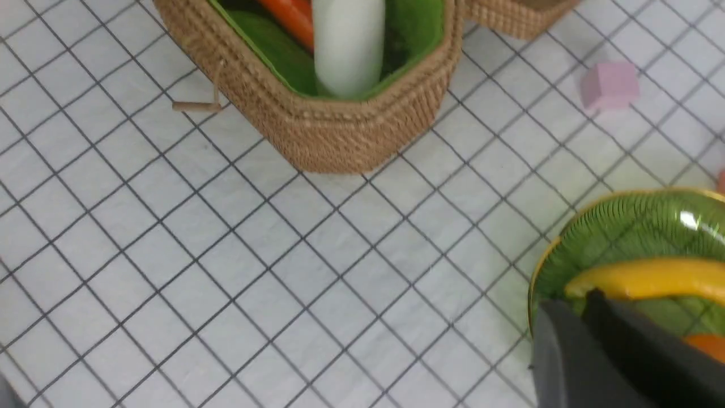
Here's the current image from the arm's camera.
[INFO] measured depth of point (389, 363): 431 millimetres
[INFO] measured depth of point (190, 187): 463 millimetres
[INFO] point (533, 89) depth (from camera): 499 millimetres
[INFO] point-to-point distance point (358, 194)–point (29, 106): 315 millimetres
